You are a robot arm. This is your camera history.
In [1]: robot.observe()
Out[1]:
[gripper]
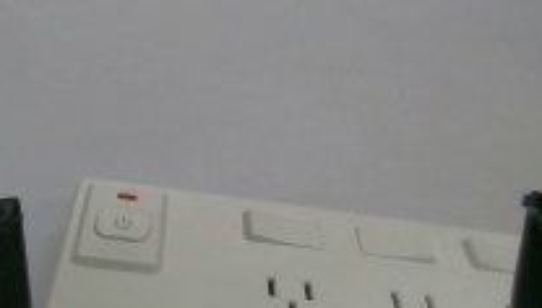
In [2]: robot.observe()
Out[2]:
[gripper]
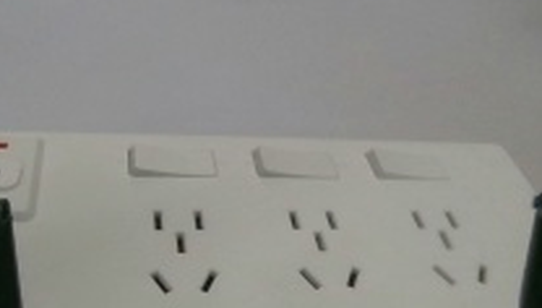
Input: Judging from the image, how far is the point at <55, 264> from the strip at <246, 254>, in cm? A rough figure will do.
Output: about 6 centimetres
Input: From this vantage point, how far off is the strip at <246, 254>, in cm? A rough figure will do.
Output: about 17 centimetres
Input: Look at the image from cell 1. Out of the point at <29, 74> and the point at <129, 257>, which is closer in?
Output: the point at <129, 257>
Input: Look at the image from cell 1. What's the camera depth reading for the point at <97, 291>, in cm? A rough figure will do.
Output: about 17 centimetres
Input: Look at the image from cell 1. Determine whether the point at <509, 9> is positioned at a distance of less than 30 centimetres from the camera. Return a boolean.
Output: false
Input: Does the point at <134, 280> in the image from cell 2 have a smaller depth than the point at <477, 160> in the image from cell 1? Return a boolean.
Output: true
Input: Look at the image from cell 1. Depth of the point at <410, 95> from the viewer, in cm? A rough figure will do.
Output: about 37 centimetres
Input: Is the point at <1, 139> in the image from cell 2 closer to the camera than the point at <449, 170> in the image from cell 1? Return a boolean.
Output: true
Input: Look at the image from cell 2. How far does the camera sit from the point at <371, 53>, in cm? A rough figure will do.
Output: about 33 centimetres
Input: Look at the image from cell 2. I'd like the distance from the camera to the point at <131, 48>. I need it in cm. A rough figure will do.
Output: about 29 centimetres
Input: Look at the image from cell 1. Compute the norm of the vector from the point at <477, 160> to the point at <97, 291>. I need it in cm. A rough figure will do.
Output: about 23 centimetres
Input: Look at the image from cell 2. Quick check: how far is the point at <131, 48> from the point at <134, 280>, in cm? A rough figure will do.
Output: about 16 centimetres
